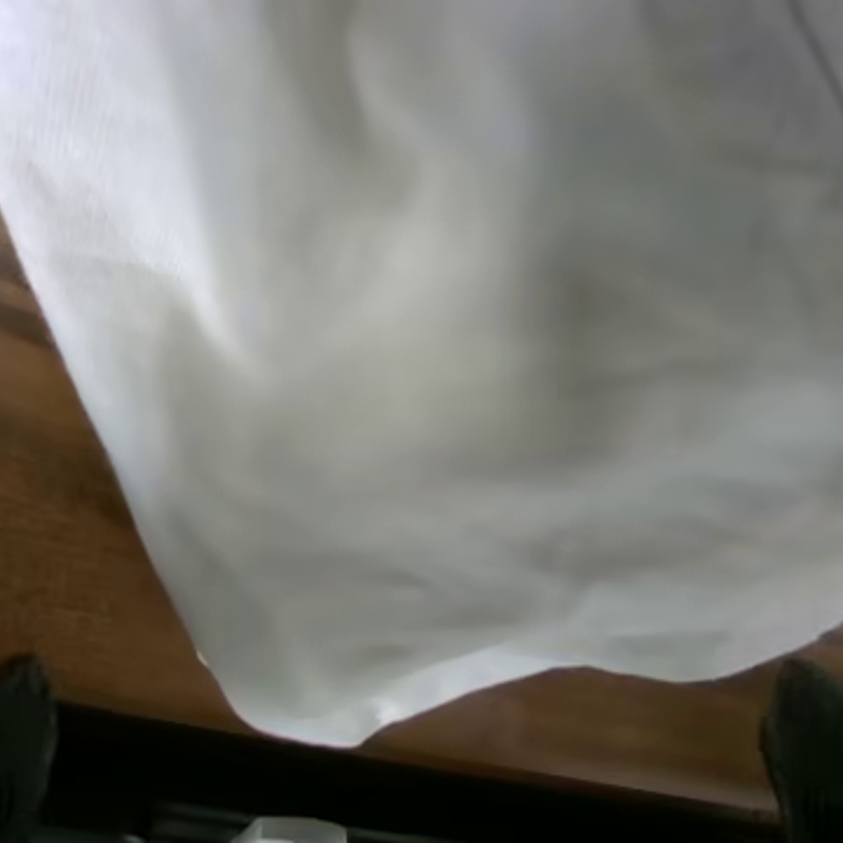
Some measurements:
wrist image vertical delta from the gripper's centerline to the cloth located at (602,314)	up by 4 centimetres
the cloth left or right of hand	right
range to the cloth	10 centimetres
